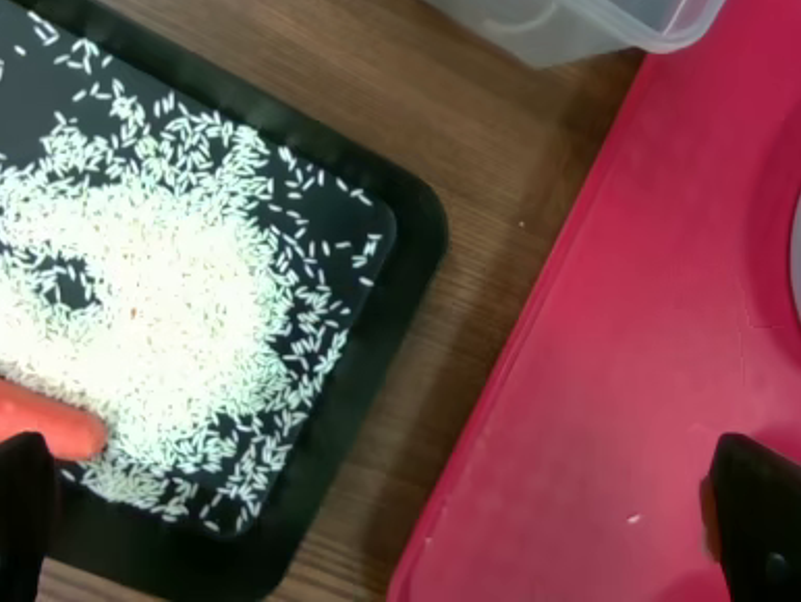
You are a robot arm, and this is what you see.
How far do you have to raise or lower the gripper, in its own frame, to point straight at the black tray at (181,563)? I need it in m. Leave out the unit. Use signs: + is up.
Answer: -0.178
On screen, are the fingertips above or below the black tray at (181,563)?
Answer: above
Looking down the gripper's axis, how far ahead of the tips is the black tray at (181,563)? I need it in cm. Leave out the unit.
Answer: 12.0
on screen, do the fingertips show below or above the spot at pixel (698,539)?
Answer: above
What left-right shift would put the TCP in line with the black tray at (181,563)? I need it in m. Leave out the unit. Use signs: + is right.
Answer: -0.086
